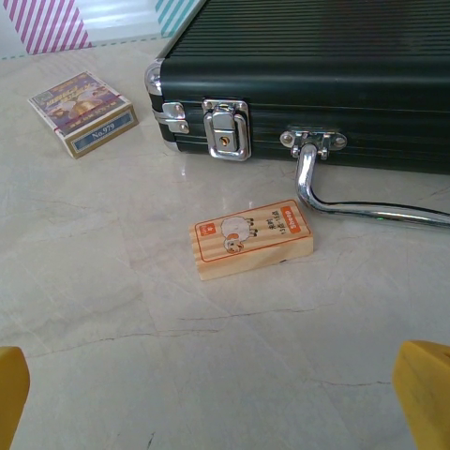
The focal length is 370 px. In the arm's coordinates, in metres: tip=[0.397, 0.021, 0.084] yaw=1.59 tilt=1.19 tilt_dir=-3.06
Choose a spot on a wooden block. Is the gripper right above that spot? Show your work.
Wooden block: at (251, 240)
Spot straight below the gripper: (236, 433)
Offset right in the image ≈ 0.015 m
Offset up in the image ≈ 0.084 m
Image right, in the arm's axes = (cos(yaw), sin(yaw)) = (cos(1.59), sin(1.59)) = (-0.019, 1.000)
Image up, in the arm's axes = (-sin(yaw), cos(yaw)) = (-1.000, -0.019)
Move = offset right × image right + offset up × image up = 0.015 × (-0.019, 1.000) + 0.084 × (-1.000, -0.019) = (-0.084, 0.013) m
New position = tip + move = (0.397, 0.021) + (-0.084, 0.013) = (0.313, 0.034) m
Length of the move = √((-0.084)² + 0.013²) = 0.085 m
Lined up (within 0.02 m)? 0.085 ≥ 0.02, so no
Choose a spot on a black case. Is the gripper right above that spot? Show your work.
Black case: at (348, 84)
Spot straight below the gripper: (236, 433)
Offset right in the image ≈ 0.071 m
Offset up in the image ≈ 0.139 m
Image right, in the arm's axes = (cos(yaw), sin(yaw)) = (cos(1.59), sin(1.59)) = (-0.019, 1.000)
Image up, in the arm's axes = (-sin(yaw), cos(yaw)) = (-1.000, -0.019)
Move = offset right × image right + offset up × image up = 0.071 × (-0.019, 1.000) + 0.139 × (-1.000, -0.019) = (-0.140, 0.068) m
New position = tip + move = (0.397, 0.021) + (-0.140, 0.068) = (0.257, 0.089) m
Length of the move = √((-0.140)² + 0.068²) = 0.156 m
Lined up (within 0.02 m)? 0.156 ≥ 0.02, so no
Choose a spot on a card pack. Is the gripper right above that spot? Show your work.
Card pack: at (82, 112)
Spot straight below the gripper: (236, 433)
Offset right in the image ≈ -0.104 m
Offset up in the image ≈ 0.221 m
Image right, in the arm's axes = (cos(yaw), sin(yaw)) = (cos(1.59), sin(1.59)) = (-0.019, 1.000)
Image up, in the arm's axes = (-sin(yaw), cos(yaw)) = (-1.000, -0.019)
Move = offset right × image right + offset up × image up = -0.104 × (-0.019, 1.000) + 0.221 × (-1.000, -0.019) = (-0.219, -0.108) m
New position = tip + move = (0.397, 0.021) + (-0.219, -0.108) = (0.178, -0.087) m
Length of the move = √((-0.219)² + (-0.108)²) = 0.244 m
Lined up (within 0.02 m)? 0.244 ≥ 0.02, so no
